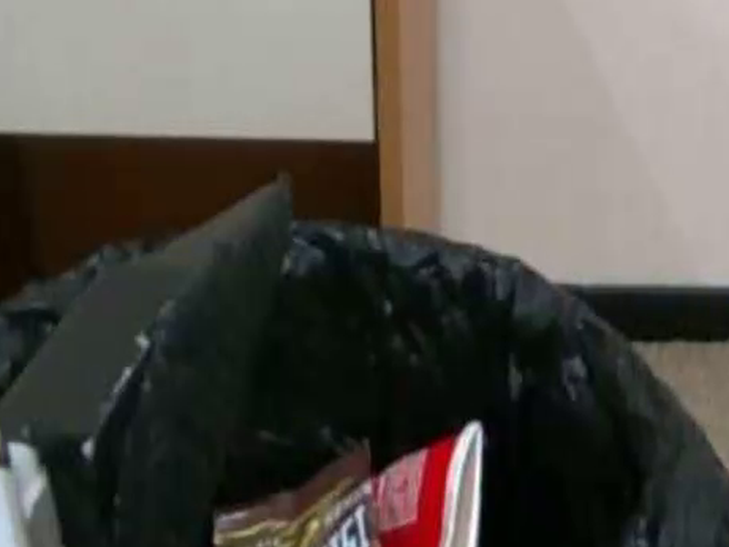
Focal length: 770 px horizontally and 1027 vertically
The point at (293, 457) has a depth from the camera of 35 cm.
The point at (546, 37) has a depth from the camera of 69 cm.
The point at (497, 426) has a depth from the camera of 31 cm.
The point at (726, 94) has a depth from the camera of 68 cm.
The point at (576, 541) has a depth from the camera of 27 cm.
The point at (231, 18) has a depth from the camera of 38 cm.
